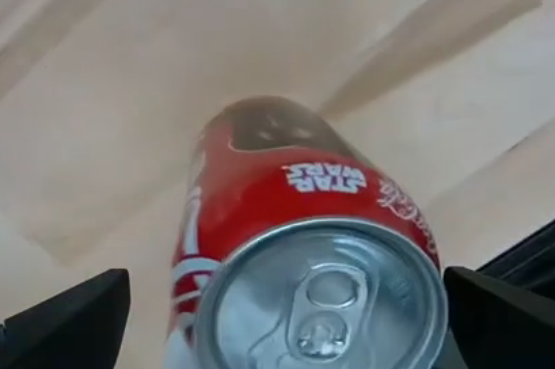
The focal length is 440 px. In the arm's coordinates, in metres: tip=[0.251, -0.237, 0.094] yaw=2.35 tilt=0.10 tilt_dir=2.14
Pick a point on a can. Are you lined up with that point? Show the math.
Can: at (308, 295)
Where the gripper would land: (290, 289)
Gap right in the picture ≈ 0.000 m
Gap up in the picture ≈ 0.008 m
Picture right, in the arm's axes = (cos(yaw), sin(yaw)) = (cos(2.35), sin(2.35)) = (-0.703, 0.711)
Picture up, in the arm's axes = (-sin(yaw), cos(yaw)) = (-0.711, -0.703)
Move = gap right * picture right + gap up * picture up = 0.000 * (-0.703, 0.711) + 0.008 * (-0.711, -0.703) = (-0.006, -0.006) m
Goal = tip + move = (0.251, -0.237) + (-0.006, -0.006) = (0.245, -0.243) m
Length of the move = sqrt((-0.006)^2 + (-0.006)^2) = 0.008 m
Lined up (within 0.02 m)? 0.008 < 0.02, so yes
